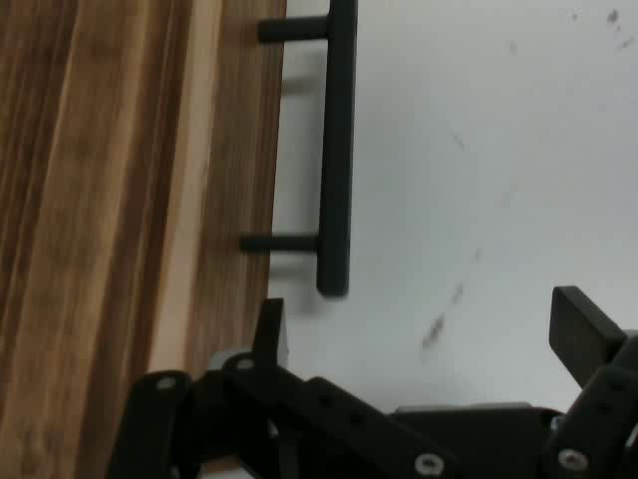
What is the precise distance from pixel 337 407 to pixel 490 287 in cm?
23.4

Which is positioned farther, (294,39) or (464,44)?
(464,44)

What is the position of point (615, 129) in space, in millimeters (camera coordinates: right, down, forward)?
(167, -62, 343)

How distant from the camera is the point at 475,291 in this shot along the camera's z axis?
1.077ft

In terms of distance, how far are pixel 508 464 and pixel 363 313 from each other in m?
0.235

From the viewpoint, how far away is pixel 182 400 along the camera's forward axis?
12.0 centimetres

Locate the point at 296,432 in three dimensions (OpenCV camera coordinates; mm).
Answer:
(-4, 36, 113)

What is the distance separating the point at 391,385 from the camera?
322mm

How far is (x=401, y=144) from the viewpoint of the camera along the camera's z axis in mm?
363

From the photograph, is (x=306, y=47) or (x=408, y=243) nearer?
(x=408, y=243)

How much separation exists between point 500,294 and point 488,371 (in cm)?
4.1

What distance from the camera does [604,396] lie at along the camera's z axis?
110mm

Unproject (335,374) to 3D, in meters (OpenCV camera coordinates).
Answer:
(0.009, 0.074, 0.329)

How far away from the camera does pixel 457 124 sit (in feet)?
1.185

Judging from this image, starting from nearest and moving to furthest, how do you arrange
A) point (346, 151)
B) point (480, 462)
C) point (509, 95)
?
point (480, 462) → point (346, 151) → point (509, 95)

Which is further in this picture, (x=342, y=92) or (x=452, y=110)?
(x=452, y=110)

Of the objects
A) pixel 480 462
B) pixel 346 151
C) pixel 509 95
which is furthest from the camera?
pixel 509 95

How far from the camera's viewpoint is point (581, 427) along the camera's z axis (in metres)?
0.102

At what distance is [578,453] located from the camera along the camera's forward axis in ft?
0.312

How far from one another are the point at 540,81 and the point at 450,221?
102mm

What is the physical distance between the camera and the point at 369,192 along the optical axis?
0.357m

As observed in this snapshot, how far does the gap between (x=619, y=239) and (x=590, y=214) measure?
0.020m

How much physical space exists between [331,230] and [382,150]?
8.4 centimetres
